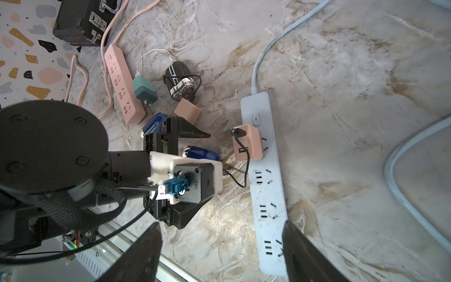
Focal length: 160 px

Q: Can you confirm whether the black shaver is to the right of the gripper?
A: Nope
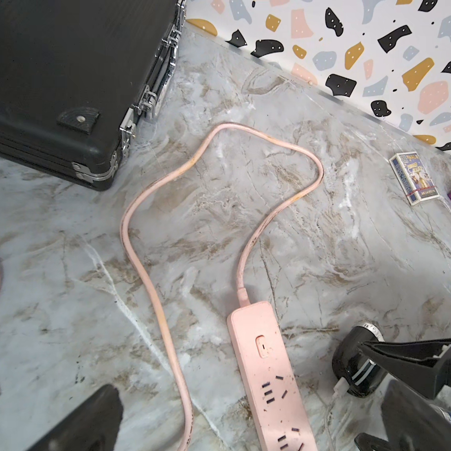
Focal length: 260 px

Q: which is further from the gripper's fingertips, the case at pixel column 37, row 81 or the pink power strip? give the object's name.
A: The case
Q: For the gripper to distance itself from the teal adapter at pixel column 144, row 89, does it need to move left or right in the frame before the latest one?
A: Right
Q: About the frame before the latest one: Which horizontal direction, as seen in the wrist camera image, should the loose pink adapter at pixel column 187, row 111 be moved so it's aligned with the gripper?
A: Right
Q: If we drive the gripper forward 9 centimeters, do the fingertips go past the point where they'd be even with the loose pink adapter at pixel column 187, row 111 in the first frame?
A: Nope
